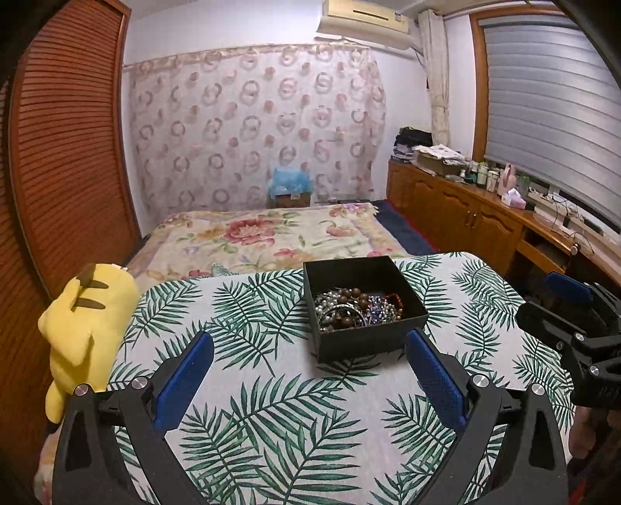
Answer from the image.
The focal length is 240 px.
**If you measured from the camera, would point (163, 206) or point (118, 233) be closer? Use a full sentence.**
From the camera's viewpoint, the closer of point (163, 206) and point (118, 233) is point (118, 233).

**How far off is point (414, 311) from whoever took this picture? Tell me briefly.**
The photo places point (414, 311) at a depth of 27.0 centimeters.

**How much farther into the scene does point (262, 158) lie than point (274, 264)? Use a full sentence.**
Point (262, 158) is more remote from the camera than point (274, 264) by 98.4 centimeters.

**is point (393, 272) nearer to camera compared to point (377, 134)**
Yep.

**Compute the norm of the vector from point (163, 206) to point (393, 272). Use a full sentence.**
The real-world distance between point (163, 206) and point (393, 272) is approximately 221.1 centimeters.

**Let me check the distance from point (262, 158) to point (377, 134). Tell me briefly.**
The 3D distance between point (262, 158) and point (377, 134) comes to 109.2 centimeters.

